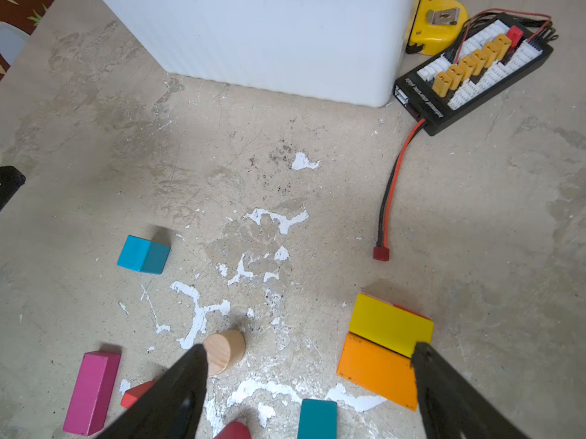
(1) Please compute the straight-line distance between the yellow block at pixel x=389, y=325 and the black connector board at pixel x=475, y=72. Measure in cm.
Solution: 24.8
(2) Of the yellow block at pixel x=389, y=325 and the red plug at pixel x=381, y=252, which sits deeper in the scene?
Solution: red plug
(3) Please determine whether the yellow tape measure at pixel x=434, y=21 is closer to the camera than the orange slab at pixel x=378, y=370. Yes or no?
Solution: no
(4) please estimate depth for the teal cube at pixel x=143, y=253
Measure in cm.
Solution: 25.4
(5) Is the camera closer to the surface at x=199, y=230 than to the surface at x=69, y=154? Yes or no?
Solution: yes
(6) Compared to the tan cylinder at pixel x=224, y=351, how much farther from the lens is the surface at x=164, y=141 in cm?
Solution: 12.2
